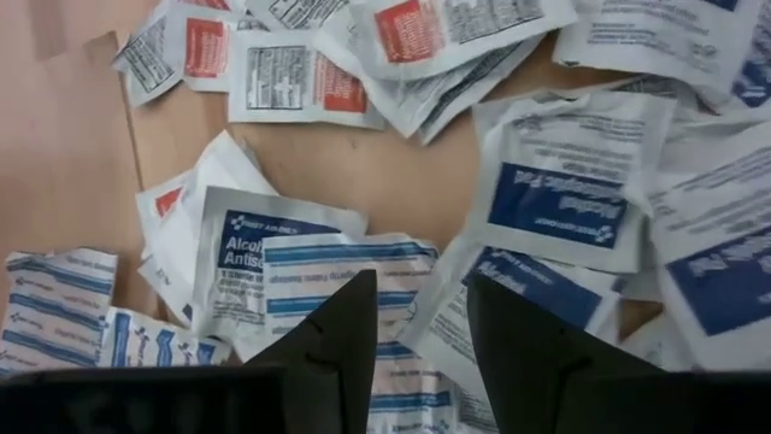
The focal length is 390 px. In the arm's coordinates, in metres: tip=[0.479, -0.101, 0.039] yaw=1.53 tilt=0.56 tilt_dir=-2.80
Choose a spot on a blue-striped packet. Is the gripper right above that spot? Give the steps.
Blue-striped packet: at (142, 341)
Where the gripper would land: (430, 288)
Error right in the picture: about -0.109 m
Error up in the picture: about -0.020 m
Picture right, in the arm's axes = (cos(yaw), sin(yaw)) = (cos(1.53), sin(1.53)) = (0.041, 0.999)
Picture up, in the arm's axes = (-sin(yaw), cos(yaw)) = (-0.999, 0.041)
Move = error right * picture right + error up * picture up = -0.109 * (0.041, 0.999) + (-0.020) * (-0.999, 0.041) = (0.016, -0.110) m
Target = tip + move = (0.479, -0.101) + (0.016, -0.110) = (0.495, -0.211) m
Distance to move = sqrt(0.016^2 + (-0.110)^2) = 0.111 m
Lined up (within 0.02 m)? 0.111 >= 0.02, so no
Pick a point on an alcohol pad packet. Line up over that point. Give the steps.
Alcohol pad packet: at (247, 217)
Where the gripper would land: (430, 288)
Error right in the picture: about -0.059 m
Error up in the picture: about 0.023 m
Picture right, in the arm's axes = (cos(yaw), sin(yaw)) = (cos(1.53), sin(1.53)) = (0.041, 0.999)
Picture up, in the arm's axes = (-sin(yaw), cos(yaw)) = (-0.999, 0.041)
Move = error right * picture right + error up * picture up = -0.059 * (0.041, 0.999) + 0.023 * (-0.999, 0.041) = (-0.025, -0.058) m
Target = tip + move = (0.479, -0.101) + (-0.025, -0.058) = (0.454, -0.159) m
Distance to move = sqrt((-0.025)^2 + (-0.058)^2) = 0.063 m
Already lined up (within 0.02 m)? 0.063 >= 0.02, so no
